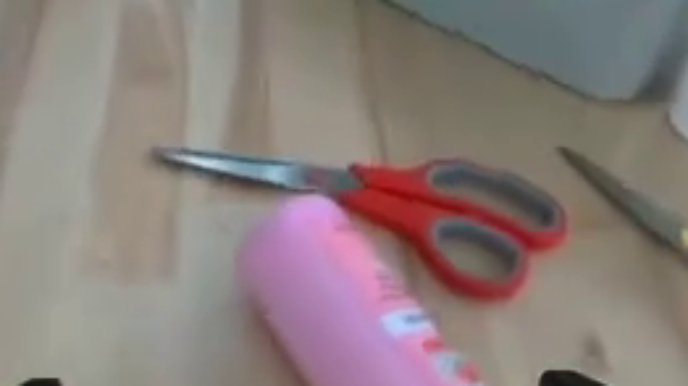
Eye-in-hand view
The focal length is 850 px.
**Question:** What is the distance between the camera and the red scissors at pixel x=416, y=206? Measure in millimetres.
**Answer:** It's about 397 millimetres away.

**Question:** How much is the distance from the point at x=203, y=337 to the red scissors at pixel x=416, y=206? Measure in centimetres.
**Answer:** They're about 11.7 centimetres apart.

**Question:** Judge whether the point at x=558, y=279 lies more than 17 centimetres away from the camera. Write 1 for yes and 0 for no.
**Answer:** 1

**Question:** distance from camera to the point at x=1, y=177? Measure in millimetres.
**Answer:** I'd say 397 millimetres.

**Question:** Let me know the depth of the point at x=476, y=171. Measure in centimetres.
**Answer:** Somewhere near 41.7 centimetres.

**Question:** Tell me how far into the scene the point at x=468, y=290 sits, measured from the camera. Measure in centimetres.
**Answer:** It's about 36.9 centimetres away.

